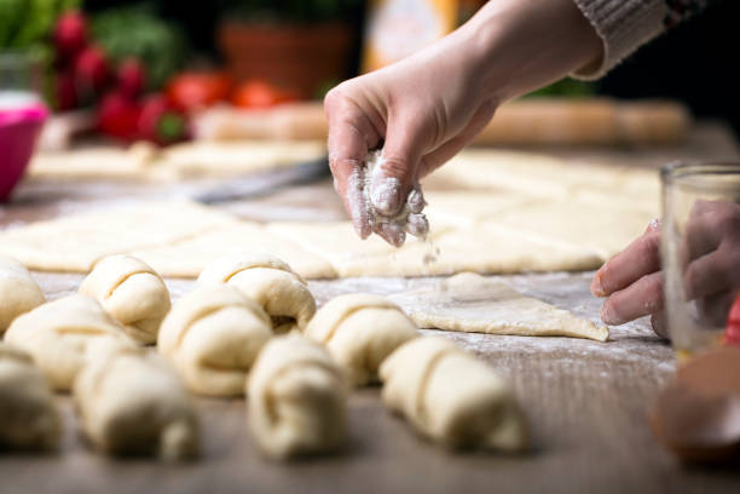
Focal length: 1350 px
(1) Could you tell me how far apart the terracotta flower pot at (287, 53) and the shaped dough roll at (452, 396) really are (inches)?
Solution: My estimate is 30.1 inches.
(2) In the real world, how wide is the shaped dough roll at (452, 396) (inches)?
Solution: About 1.7 inches.
(3) Which would be longer on a tape measure, the rolling pin or the terracotta flower pot?
Solution: The rolling pin is bigger in reality.
(4) Give me the depth of the terracotta flower pot. Give it in inches.
Solution: 52.1 inches or so.
